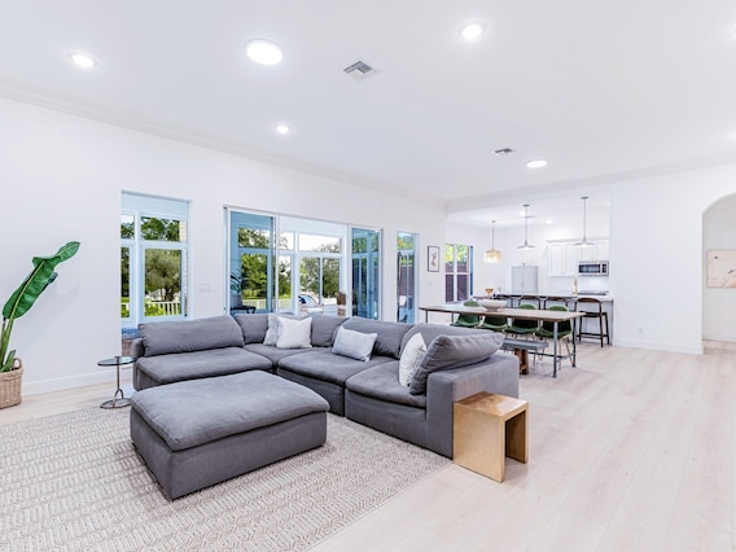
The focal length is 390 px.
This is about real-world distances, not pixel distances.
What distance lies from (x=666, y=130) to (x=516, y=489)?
460 centimetres

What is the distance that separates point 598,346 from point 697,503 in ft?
16.5

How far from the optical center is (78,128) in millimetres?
4110

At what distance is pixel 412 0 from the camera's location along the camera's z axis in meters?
2.47

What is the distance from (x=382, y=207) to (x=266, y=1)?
5.05 metres

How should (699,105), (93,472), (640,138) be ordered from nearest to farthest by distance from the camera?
1. (93,472)
2. (699,105)
3. (640,138)

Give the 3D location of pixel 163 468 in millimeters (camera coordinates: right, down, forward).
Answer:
(-1093, 1032, 2111)

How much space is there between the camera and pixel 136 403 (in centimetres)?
254

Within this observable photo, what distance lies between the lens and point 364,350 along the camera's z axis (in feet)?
12.4

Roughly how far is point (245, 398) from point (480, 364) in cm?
167

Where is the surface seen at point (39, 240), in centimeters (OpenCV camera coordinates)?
(-324, -35, 390)

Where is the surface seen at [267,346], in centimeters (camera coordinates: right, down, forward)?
(-113, 80, 442)

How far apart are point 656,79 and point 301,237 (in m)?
7.13

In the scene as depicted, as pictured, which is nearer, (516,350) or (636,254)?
(516,350)

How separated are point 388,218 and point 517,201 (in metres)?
2.62

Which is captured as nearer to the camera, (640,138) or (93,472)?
(93,472)

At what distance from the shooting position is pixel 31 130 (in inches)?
152

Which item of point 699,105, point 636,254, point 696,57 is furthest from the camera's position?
point 636,254

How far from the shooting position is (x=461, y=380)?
2.56 m

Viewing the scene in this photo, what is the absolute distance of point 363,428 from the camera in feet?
10.0

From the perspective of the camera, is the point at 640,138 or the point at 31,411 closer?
the point at 31,411

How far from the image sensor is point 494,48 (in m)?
2.97

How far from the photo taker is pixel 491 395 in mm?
2663
